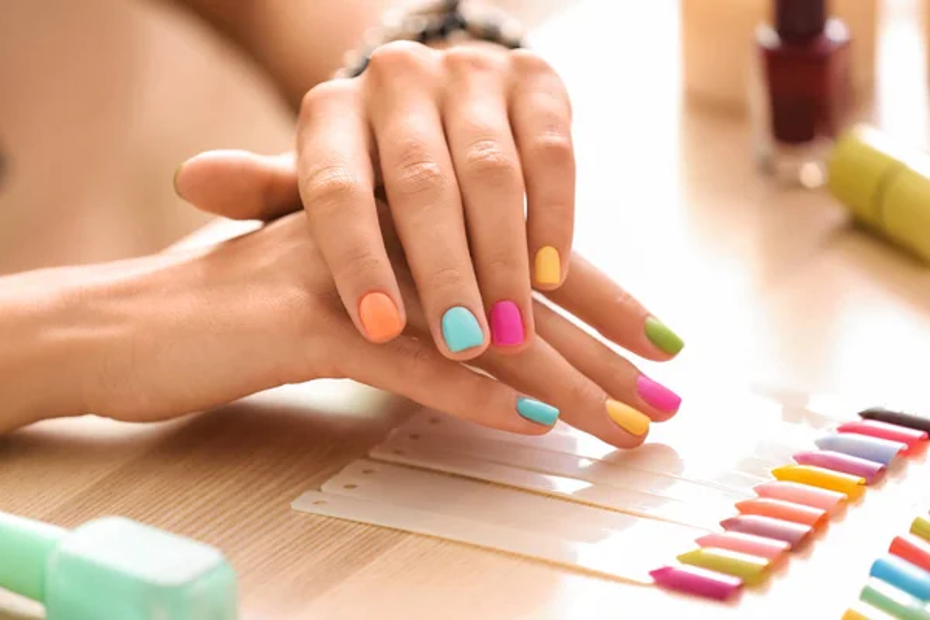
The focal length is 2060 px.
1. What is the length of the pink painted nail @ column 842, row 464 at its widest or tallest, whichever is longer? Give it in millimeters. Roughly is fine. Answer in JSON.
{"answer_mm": 25}
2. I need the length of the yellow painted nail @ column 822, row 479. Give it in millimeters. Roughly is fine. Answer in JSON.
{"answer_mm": 25}
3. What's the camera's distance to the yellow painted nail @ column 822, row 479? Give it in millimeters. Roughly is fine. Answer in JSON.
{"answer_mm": 562}
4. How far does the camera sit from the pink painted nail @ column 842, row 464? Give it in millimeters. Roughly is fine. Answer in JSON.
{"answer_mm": 568}
